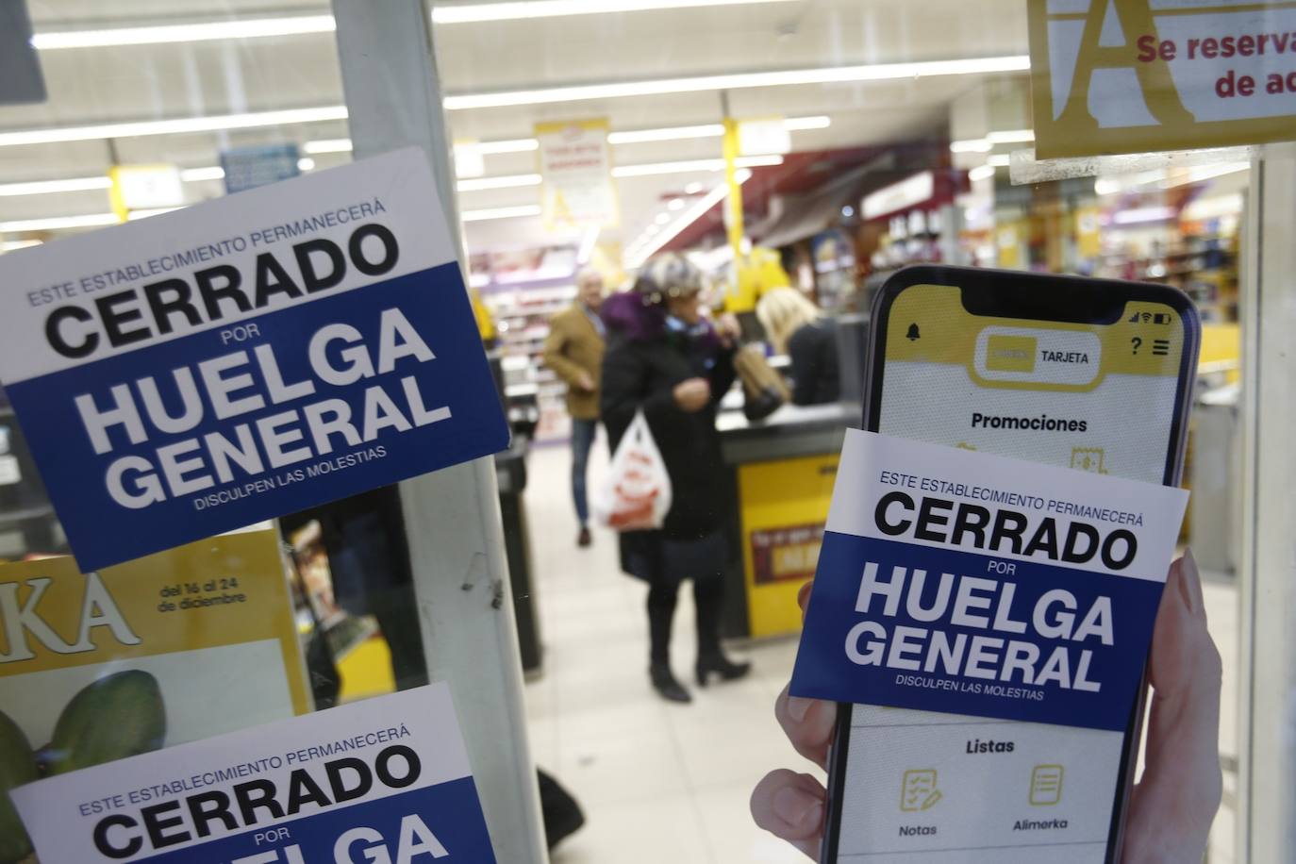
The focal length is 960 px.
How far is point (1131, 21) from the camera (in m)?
1.640
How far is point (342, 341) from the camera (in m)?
1.483
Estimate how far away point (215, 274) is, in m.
1.478
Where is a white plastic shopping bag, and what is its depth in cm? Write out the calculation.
Position in the image: (634, 483)
Endpoints: (626, 530), (643, 412)
Size in pixels = √((643 - 626)² + (530 - 412)²) = 119 px
Physical size ≈ 39.6 cm
Distance = focal length · physical size / size in pixels = 960 · 39.6 / 119 = 319.5 cm
